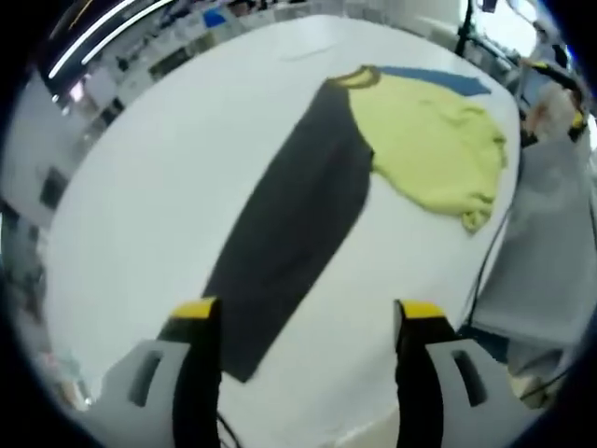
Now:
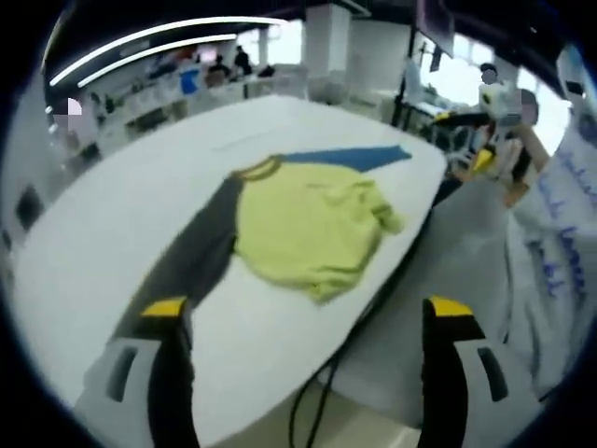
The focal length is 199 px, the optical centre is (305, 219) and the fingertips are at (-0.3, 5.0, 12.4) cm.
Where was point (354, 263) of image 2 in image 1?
[493, 193]
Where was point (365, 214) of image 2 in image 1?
[486, 142]
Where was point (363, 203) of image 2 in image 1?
[483, 130]
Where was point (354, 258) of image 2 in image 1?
[492, 187]
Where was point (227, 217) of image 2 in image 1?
[346, 127]
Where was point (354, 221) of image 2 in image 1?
[480, 148]
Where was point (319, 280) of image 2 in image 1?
[474, 207]
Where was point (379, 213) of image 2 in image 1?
[497, 144]
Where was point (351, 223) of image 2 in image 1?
[478, 150]
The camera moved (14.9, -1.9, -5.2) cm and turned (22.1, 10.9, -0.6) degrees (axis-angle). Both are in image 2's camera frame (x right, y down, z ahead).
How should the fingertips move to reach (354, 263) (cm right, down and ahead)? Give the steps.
Same point in image 1: (493, 193)
Lens distortion: too large to triangulate
Estimated depth: about 28.3 cm
Right of the camera: about 7.1 cm
Down from the camera: about 6.5 cm
From the fingertips = (right, down, depth) - fingertips = (7.1, 6.5, 28.3) - (-0.3, 5.0, 12.4) = (7.4, 1.5, 15.9) cm
Between the fingers? no
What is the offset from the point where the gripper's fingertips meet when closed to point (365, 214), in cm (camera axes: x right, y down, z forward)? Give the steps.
Same point in image 1: (486, 142)
Lens distortion: too large to triangulate
Estimated depth: about 33.9 cm
Right of the camera: about 10.5 cm
Down from the camera: about -0.9 cm
From the fingertips = (right, down, depth) - fingertips = (10.5, -0.9, 33.9) - (-0.3, 5.0, 12.4) = (10.8, -5.9, 21.5) cm
Between the fingers? no
